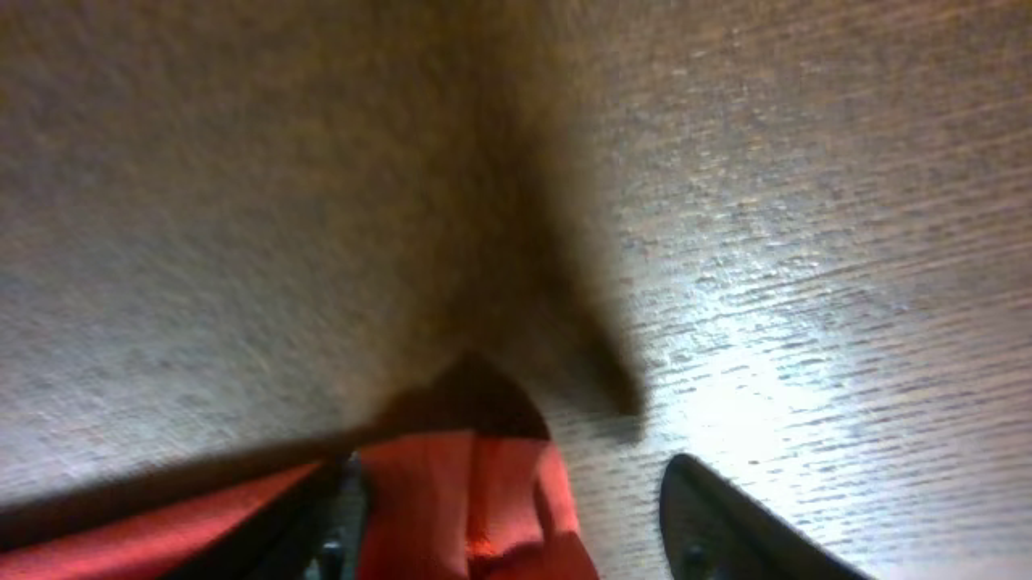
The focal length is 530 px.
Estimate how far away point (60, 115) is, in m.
0.075
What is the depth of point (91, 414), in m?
0.096
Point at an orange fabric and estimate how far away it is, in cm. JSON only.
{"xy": [474, 513], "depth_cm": 9.1}
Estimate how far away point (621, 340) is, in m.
0.096
